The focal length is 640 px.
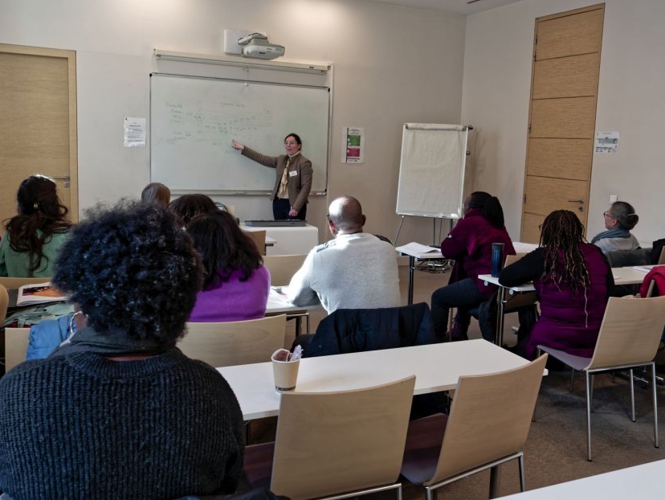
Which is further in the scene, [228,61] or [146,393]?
[228,61]

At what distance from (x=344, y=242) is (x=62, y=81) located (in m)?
4.63

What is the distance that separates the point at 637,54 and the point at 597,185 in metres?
1.25

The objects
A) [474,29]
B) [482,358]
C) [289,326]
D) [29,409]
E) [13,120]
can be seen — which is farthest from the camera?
[474,29]

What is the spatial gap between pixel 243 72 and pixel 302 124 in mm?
849

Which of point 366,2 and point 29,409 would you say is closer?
point 29,409

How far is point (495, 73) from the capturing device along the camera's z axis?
7441mm

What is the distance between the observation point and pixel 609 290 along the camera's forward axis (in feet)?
11.4

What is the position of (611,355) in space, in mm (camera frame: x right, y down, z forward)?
(1404, 531, 3149)

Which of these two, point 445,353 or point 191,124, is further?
point 191,124

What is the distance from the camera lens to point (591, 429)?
3.34m

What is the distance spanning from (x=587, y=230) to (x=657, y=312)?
3.24 meters

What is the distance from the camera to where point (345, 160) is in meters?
7.56

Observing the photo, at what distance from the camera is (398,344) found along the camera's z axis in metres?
2.63

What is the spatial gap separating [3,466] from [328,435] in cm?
88

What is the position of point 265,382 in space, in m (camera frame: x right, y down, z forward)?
(-0.21, 0.42, 2.09)

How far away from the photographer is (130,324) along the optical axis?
45.8 inches

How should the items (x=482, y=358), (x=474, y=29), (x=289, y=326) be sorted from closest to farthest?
1. (x=482, y=358)
2. (x=289, y=326)
3. (x=474, y=29)

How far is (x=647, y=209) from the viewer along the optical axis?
555 centimetres

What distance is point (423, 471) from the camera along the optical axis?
2104 millimetres

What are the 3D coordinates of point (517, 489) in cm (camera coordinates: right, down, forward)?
(80, 104, 276)

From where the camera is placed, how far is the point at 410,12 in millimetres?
7579

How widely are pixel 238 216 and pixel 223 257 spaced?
4.73 m
